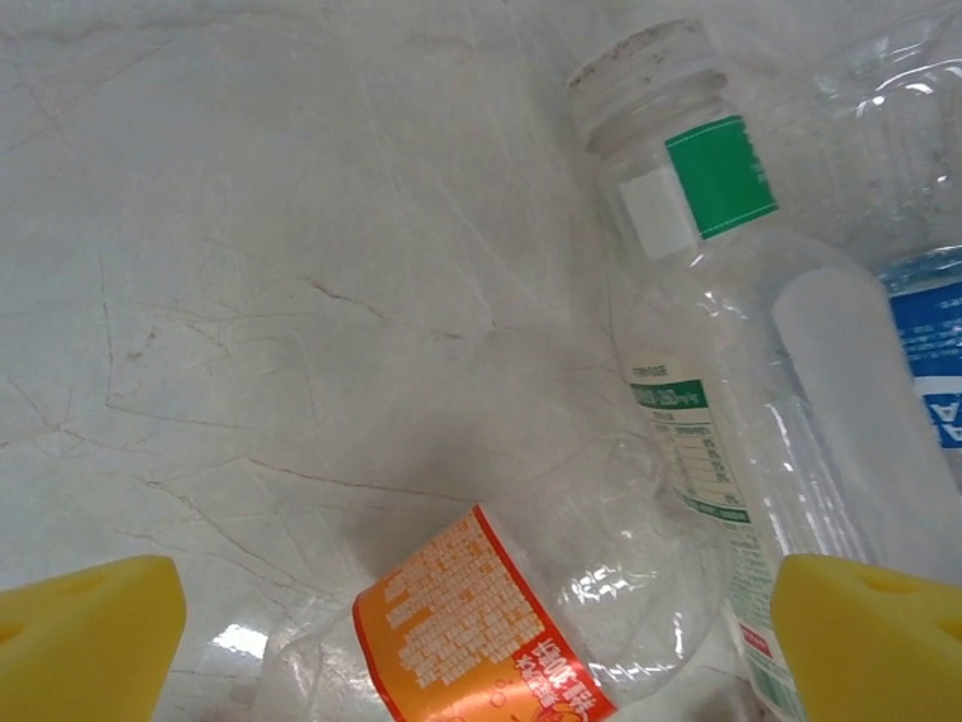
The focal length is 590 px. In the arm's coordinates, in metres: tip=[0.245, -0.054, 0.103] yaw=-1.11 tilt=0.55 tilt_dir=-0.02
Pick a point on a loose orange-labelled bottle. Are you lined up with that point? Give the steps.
Loose orange-labelled bottle: pixel (496, 624)
Going straight down, the gripper lands at: (396, 490)
Error right in the picture ~ 0.015 m
Error up in the picture ~ -0.022 m
Picture right, in the arm's axes = (cos(yaw), sin(yaw)) = (cos(-1.11), sin(-1.11)) = (0.445, -0.896)
Picture up, in the arm's axes = (-sin(yaw), cos(yaw)) = (0.896, 0.445)
Move = error right * picture right + error up * picture up = 0.015 * (0.445, -0.896) + (-0.022) * (0.896, 0.445) = (-0.013, -0.023) m
Goal = tip + move = (0.245, -0.054) + (-0.013, -0.023) = (0.232, -0.077) m
Length of the move = sqrt((-0.013)**2 + (-0.023)**2) = 0.026 m
Lined up (within 0.02 m)? 0.026 >= 0.02, so no
